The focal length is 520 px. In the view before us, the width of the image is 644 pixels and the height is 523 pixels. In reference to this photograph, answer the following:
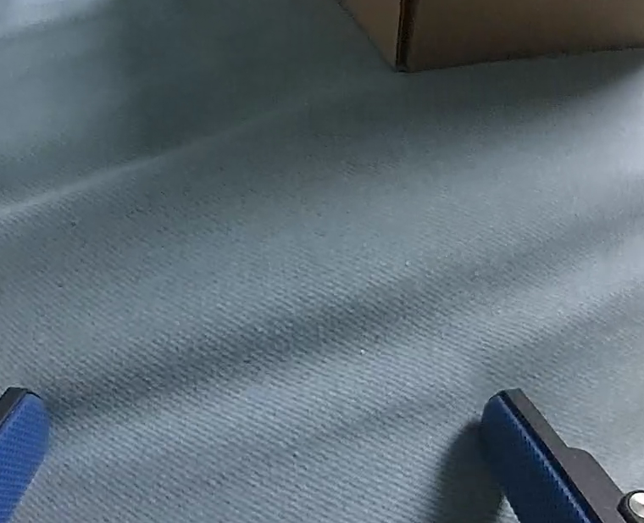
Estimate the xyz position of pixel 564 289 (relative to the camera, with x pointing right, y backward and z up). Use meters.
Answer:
(0.062, -0.123, -0.007)

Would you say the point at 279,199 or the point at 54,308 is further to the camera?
the point at 279,199

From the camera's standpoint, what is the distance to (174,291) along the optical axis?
11.8 cm

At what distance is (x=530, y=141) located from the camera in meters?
0.153

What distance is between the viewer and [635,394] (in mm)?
107

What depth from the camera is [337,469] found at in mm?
99

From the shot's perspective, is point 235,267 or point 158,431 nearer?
point 158,431

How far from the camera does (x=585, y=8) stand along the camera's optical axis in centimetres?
16.7

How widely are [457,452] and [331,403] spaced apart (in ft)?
0.093

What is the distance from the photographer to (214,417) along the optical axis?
103mm

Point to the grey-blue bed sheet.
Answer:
(188, 214)

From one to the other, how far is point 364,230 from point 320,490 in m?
0.063

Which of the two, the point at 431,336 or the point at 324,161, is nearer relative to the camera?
the point at 431,336

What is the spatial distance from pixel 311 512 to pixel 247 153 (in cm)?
9.5

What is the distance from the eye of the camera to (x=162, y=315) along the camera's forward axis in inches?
4.52

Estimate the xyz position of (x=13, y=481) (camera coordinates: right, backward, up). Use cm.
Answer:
(-5.8, -8.2, -4.4)

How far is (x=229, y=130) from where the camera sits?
148 millimetres

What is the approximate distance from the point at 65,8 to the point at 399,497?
22.3 centimetres
